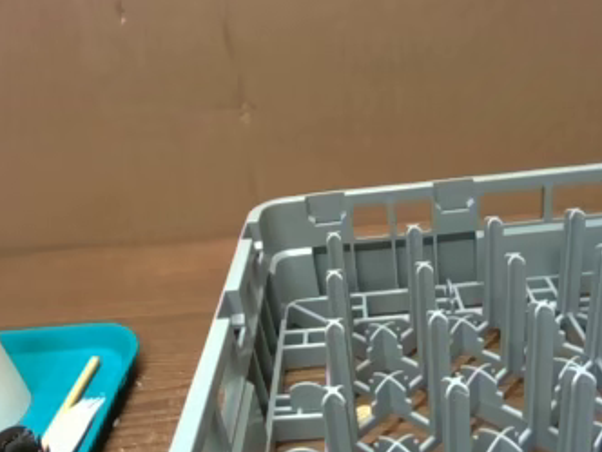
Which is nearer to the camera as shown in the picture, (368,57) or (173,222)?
(368,57)

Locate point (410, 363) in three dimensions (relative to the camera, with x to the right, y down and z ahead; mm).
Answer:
(72, 90, 381)

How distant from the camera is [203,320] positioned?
1.653ft

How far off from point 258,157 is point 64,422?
322mm

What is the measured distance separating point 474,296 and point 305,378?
14.2 cm

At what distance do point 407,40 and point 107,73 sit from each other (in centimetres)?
29.5

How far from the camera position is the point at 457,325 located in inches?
15.83

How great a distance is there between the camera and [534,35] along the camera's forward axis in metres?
0.539

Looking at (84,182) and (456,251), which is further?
(84,182)

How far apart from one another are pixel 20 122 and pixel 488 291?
500 millimetres

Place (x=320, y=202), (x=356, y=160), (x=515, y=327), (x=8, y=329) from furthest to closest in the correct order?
(x=356, y=160) > (x=8, y=329) > (x=320, y=202) > (x=515, y=327)

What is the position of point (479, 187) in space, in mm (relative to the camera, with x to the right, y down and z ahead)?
(128, -27, 419)

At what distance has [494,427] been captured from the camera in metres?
0.336

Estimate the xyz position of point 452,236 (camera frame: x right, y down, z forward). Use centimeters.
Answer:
(11.4, 0.8, 44.0)

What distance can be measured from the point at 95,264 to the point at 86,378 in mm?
229

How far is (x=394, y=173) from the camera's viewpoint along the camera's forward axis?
0.605 m

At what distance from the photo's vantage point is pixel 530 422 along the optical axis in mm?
315

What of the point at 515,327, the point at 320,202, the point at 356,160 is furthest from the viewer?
the point at 356,160

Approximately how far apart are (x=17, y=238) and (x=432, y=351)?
1.790ft

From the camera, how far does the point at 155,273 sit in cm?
60.0

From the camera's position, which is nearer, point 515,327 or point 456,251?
point 515,327

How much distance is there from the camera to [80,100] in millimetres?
608

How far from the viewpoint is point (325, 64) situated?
0.568 m
